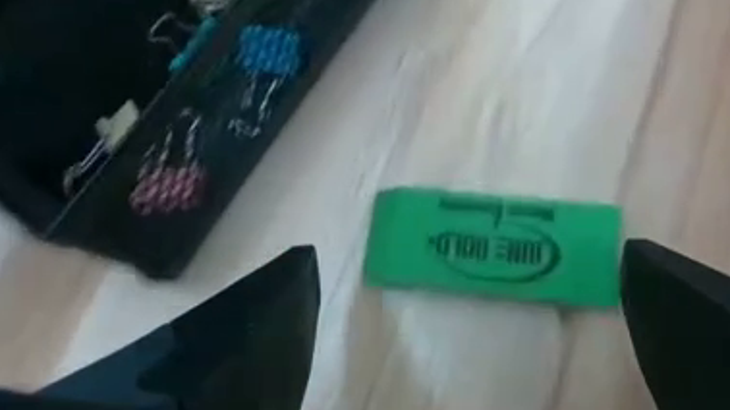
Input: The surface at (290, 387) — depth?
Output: about 9.3 cm
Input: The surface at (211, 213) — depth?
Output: about 13.3 cm
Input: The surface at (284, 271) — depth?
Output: about 9.5 cm
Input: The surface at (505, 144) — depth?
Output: about 13.1 cm
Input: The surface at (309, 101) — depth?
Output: about 14.6 cm
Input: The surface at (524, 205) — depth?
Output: about 12.3 cm
